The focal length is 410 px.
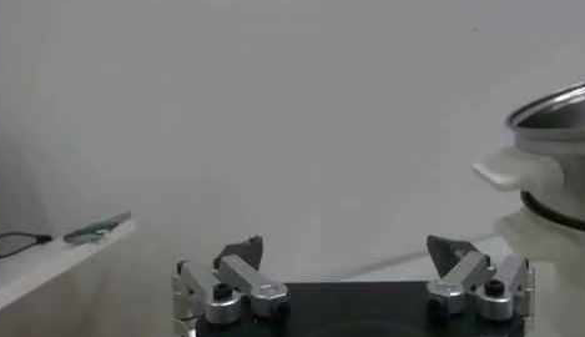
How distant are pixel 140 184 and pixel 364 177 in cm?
38.7

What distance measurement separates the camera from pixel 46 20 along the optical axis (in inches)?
28.16

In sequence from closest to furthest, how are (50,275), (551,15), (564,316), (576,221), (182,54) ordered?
(576,221) < (564,316) < (50,275) < (551,15) < (182,54)

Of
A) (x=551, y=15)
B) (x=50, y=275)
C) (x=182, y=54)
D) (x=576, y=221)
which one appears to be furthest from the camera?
(x=182, y=54)

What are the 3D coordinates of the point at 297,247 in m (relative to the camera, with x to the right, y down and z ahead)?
(0.010, 0.133, 0.704)

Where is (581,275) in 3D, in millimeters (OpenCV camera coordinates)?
(214, 79, 289)

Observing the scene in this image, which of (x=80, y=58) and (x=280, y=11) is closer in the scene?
(x=280, y=11)

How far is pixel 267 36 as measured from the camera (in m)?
0.653

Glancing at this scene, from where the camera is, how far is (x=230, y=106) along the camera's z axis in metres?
0.683

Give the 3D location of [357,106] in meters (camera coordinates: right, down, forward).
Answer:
(0.104, -0.099, 0.647)

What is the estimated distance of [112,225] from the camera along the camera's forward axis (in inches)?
22.73

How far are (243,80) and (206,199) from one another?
0.693 ft

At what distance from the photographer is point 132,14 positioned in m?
0.687

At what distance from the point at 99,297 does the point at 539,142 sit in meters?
0.772

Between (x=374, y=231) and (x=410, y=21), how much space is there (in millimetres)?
340

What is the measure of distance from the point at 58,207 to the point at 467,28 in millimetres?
761

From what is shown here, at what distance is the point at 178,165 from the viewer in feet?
2.347

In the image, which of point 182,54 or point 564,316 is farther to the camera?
point 182,54

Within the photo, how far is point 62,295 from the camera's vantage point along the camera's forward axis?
79.7 cm

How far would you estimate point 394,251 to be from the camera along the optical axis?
67.7cm

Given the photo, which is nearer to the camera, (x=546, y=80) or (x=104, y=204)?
(x=546, y=80)

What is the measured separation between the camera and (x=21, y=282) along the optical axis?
433mm

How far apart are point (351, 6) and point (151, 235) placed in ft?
1.688
